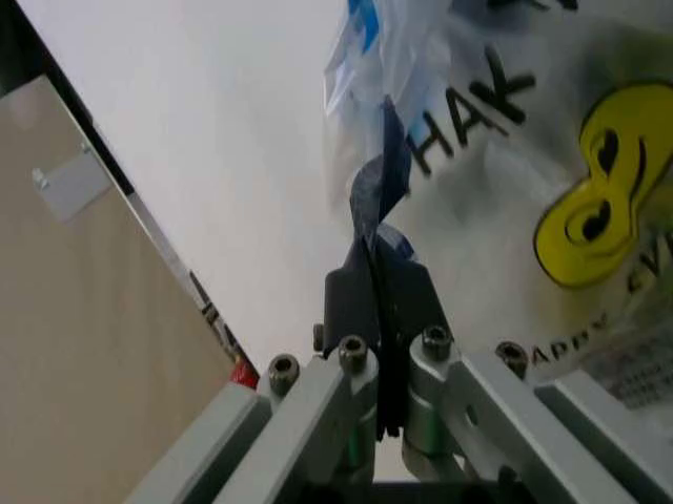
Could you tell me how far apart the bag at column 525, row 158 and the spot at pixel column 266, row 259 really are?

Approx. 17.4 inches

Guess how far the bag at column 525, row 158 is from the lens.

Approx. 9.0 inches

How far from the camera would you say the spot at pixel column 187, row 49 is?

Approx. 19.0 inches

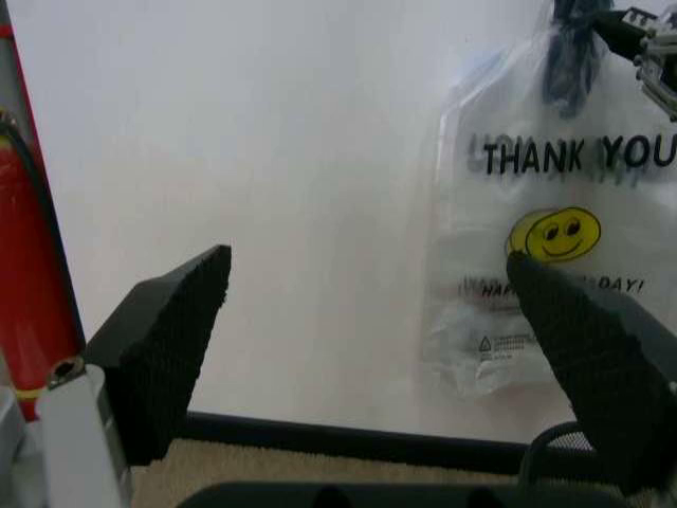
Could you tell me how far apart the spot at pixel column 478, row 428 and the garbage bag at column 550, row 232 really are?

Approx. 11.8 inches

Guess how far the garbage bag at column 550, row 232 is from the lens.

Approx. 18.3 inches

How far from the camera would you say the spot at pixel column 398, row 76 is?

Approx. 18.7 inches

